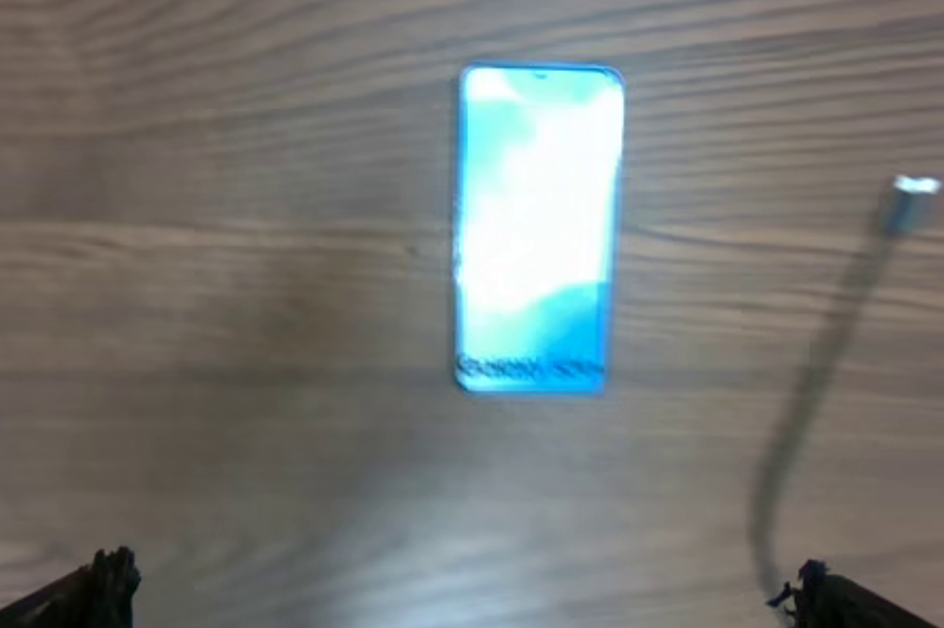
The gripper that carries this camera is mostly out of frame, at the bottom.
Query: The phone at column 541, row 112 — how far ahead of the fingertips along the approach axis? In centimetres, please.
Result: 27.3 centimetres
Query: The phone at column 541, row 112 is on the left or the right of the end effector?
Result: Right
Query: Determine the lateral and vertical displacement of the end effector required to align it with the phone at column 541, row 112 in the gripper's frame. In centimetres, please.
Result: Right: 3.4 centimetres, up: 3.2 centimetres
